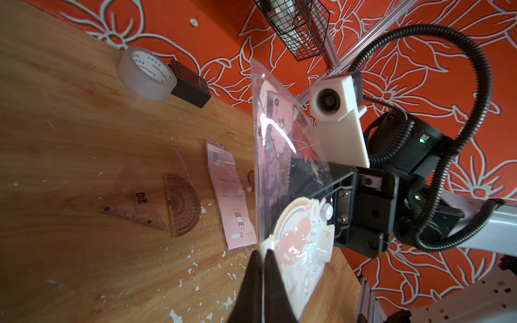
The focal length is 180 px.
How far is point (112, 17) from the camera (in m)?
0.37
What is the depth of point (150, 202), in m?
0.26
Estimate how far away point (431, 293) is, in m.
0.59
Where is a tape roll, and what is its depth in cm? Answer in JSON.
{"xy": [146, 75], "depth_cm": 33.9}
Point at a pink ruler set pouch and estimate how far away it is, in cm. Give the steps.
Pixel: (237, 227)
Edge pixels: (217, 143), (243, 246)
Apparent size = √((243 - 217)² + (246 - 143)²) = 106 px
Physical size ≈ 22.2 cm
Distance from the camera = focal length × physical size / apparent size = 180 × 22.2 / 106 = 37.7 cm
